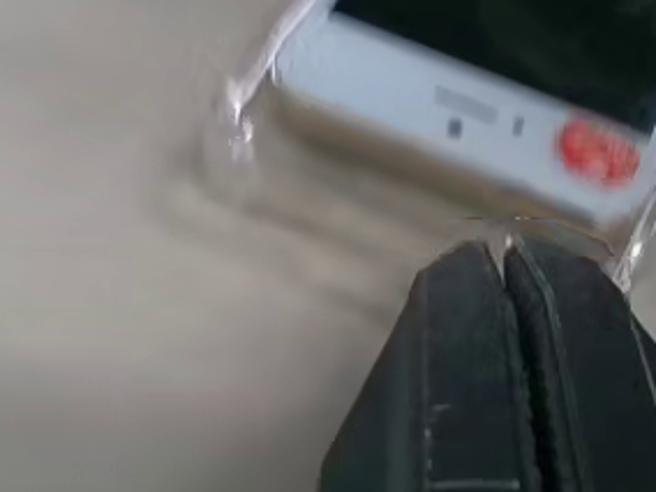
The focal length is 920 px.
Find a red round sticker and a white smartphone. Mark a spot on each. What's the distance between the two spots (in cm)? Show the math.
Red round sticker: at (597, 155), depth ≈ 12.0 cm
White smartphone: at (483, 68), depth ≈ 12.6 cm
Offset in the image plane ≈ 1.9 cm
Depth offset = 12.6 - 12.0 = 0.6 cm
Straight-line distance = √(offset in the image plane² + depth offset²) = √(1.9² + 0.6²) = 2.0 cm
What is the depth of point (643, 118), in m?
0.125
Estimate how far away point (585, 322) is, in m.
0.073
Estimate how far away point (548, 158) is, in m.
0.118
